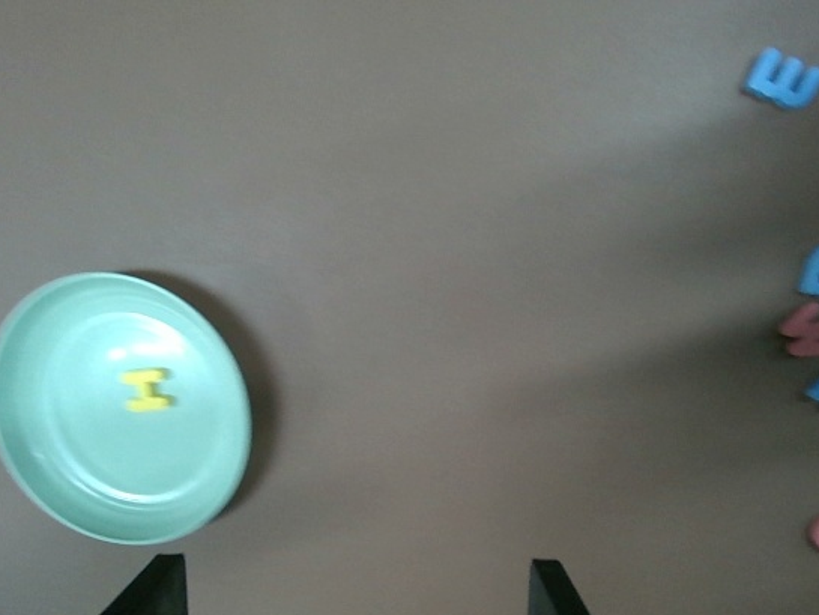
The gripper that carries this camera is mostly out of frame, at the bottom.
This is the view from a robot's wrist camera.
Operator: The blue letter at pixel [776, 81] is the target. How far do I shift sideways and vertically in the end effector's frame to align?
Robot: The in-plane displacement from the gripper axis to the blue letter at pixel [776, 81] amounts to 238 mm right and 216 mm up.
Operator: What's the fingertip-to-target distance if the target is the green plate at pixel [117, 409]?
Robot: Measured at the fingertips, my distance to the green plate is 335 mm.
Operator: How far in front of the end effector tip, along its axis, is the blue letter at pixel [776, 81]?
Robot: In the gripper's forward direction, the gap from the tips to the blue letter at pixel [776, 81] measures 202 mm.
